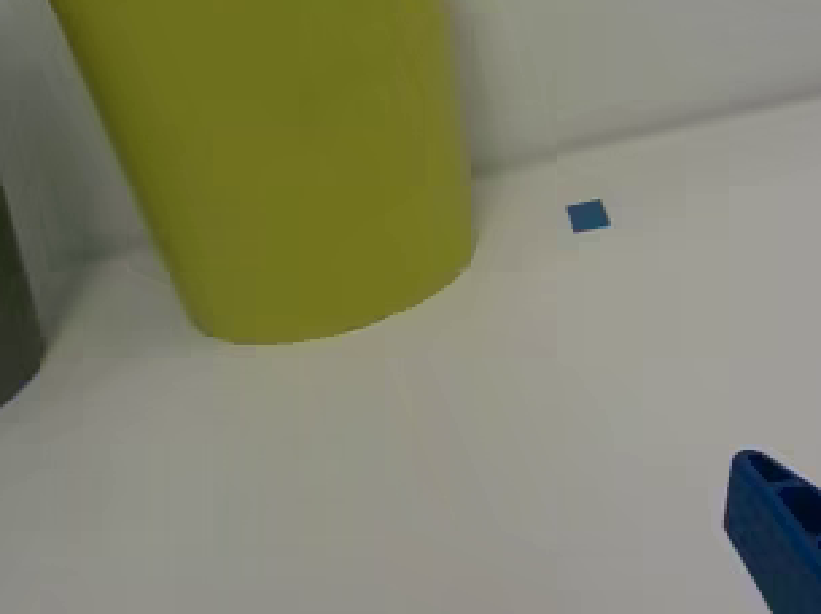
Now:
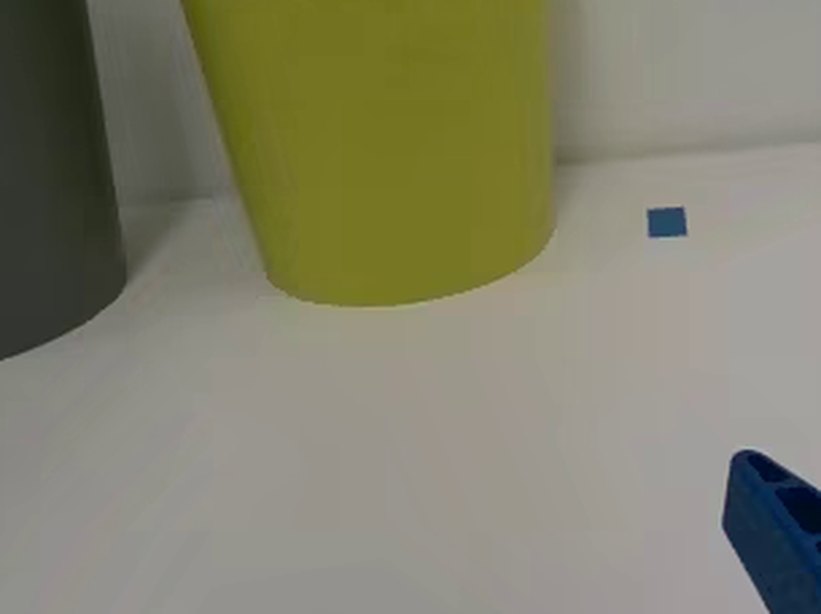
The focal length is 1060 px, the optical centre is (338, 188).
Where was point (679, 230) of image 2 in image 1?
[601, 222]
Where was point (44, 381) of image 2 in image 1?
out of view
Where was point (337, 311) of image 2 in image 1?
[272, 350]
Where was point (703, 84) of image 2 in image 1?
[602, 78]
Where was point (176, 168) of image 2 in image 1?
[82, 227]
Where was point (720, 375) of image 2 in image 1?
[669, 361]
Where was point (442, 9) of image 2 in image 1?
[343, 29]
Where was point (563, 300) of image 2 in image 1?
[500, 308]
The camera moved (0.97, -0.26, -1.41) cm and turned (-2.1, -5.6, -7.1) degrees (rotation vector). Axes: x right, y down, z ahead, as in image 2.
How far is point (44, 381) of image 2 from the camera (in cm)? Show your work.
Same point in image 1: out of view, so can't triangulate
Depth by eye ≈ 49.3 cm
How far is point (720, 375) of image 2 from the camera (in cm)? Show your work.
Same point in image 1: (669, 361)
Lens distortion: small
With the camera's turn undone = (669, 361) rotated by (2.1, 5.6, 7.1) degrees = (761, 374)
Disparity in x = 761 − 720 = 41 px
Pixels from centre = 761 − 338 = 423 px
Depth = (focal length × move right − pixels from centre × move ahead) / disparity = (1060 × 0.97 − 423 × (-1.41)) / 41 = (1028.2 − (-596.43)) / 41 = 1624.63 / 41 = 39.6 cm
